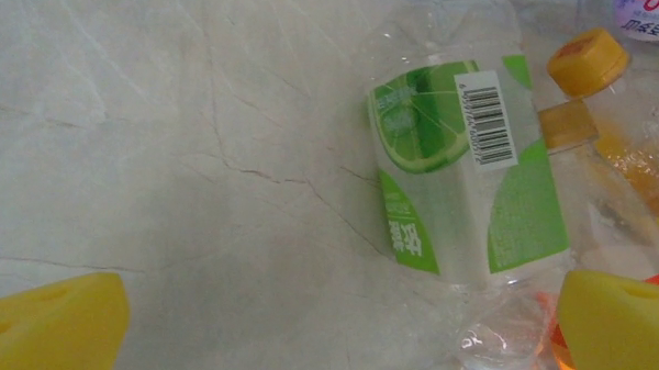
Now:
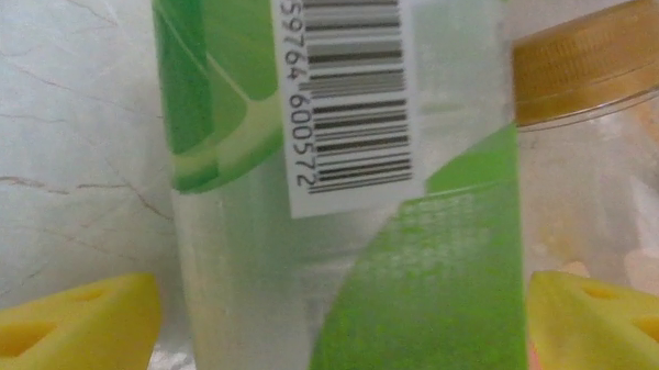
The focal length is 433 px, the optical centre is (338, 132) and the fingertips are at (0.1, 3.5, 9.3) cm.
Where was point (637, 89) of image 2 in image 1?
[578, 139]
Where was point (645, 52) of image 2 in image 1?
[581, 123]
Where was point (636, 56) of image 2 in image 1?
[577, 125]
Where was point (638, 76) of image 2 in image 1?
[578, 133]
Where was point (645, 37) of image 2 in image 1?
[580, 117]
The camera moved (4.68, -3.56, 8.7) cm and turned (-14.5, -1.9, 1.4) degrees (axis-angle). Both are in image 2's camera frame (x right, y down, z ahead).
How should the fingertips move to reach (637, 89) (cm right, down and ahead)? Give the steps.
In image 1: (578, 139)
Lens distortion: small
Without the rotation = (578, 139) rotated by (14.5, 1.9, -1.4) degrees = (604, 20)
Disparity in y = 20 - 89 = -69 px
Pixels from centre = 20 - 132 = -112 px
Depth = (focal length × move down - pixels from centre × move ahead) / disparity = (433 × (-3.56) - (-112) × 8.7) / (-69) = (-1541.48 - (-974.4)) / (-69) = -567.08 / (-69) = 8.2 cm
Right of the camera = (x - centre x) × depth / focal length = (637 - 338) × 8.2 / 433 = 5.7 cm
Down from the camera = (y - centre y) × depth / focal length = (89 - 132) × 8.2 / 433 = -0.8 cm
From the fingertips = (right, down, depth) - fingertips = (5.7, -0.8, 8.2) - (0.1, 3.5, 9.3) = (5.6, -4.3, -1.1) cm
Between the fingers? no
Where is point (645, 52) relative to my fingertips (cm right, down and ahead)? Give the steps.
In image 1: (581, 123)
Lens distortion: small
Without the rotation = (581, 123) rotated by (14.5, 1.9, -1.4) degrees = (609, 2)
Disparity in y = 2 - 52 = -50 px
Pixels from centre = 2 - 132 = -130 px
Depth = (focal length × move down - pixels from centre × move ahead) / disparity = (433 × (-3.56) - (-130) × 8.7) / (-50) = (-1541.48 - (-1131)) / (-50) = -410.48 / (-50) = 8.2 cm
Right of the camera = (x - centre x) × depth / focal length = (645 - 338) × 8.2 / 433 = 5.8 cm
Down from the camera = (y - centre y) × depth / focal length = (52 - 132) × 8.2 / 433 = -1.5 cm
From the fingertips = (right, down, depth) - fingertips = (5.8, -1.5, 8.2) - (0.1, 3.5, 9.3) = (5.7, -5.0, -1.1) cm
Between the fingers? no
